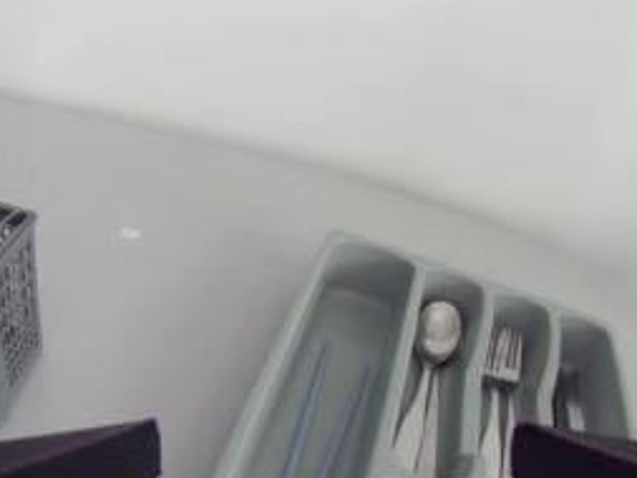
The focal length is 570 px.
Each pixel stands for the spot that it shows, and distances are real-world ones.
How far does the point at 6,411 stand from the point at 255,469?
0.574ft

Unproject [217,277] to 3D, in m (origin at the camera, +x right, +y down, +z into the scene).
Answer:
(-0.093, 0.035, 0.523)

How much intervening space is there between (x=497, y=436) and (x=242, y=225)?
343 millimetres

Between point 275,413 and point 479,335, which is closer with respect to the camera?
point 275,413

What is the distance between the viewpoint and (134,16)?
72.5cm

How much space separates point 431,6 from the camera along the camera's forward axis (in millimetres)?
661

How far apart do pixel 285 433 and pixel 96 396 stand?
13.7 centimetres

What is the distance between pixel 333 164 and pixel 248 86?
159mm

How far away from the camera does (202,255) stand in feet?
1.794

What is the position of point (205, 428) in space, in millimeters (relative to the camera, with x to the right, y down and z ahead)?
(-79, 129, 372)

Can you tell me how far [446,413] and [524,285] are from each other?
10.59 inches

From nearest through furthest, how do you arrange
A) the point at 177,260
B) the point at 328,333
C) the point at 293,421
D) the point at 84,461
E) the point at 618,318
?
the point at 84,461
the point at 293,421
the point at 328,333
the point at 177,260
the point at 618,318

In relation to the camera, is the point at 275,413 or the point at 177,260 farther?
the point at 177,260

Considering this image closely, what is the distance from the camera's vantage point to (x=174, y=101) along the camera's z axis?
0.779m

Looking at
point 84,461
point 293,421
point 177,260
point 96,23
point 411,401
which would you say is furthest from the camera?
point 96,23

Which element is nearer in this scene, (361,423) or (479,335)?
(361,423)

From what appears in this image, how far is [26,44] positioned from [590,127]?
82.4 cm

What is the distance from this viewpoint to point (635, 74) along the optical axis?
2.117ft

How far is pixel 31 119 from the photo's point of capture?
2.414ft

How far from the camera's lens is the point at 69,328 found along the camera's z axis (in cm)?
42.1

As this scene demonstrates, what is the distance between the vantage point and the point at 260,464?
1.163 feet

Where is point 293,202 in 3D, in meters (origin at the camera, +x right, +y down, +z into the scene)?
(-0.030, -0.044, 0.680)

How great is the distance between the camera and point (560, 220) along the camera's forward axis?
0.765 m
